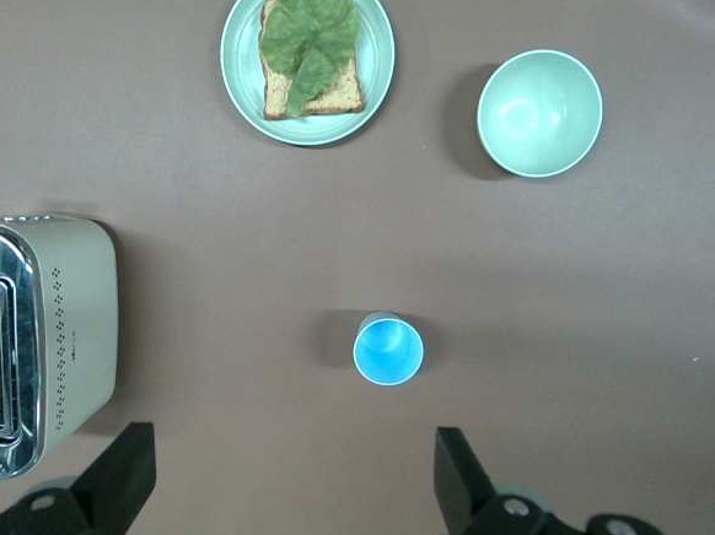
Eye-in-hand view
From the camera's view, which way should the cup be slid if it is meant to get closer to the toaster sideways: left or right?
Answer: left
To slide the toaster to the nearest side edge of the photo, which way should it move, right or left?
Answer: left
With the camera's rightward direction counted as positive, is the sideways correction the gripper needs to line up with the cup negative or positive?
Answer: positive
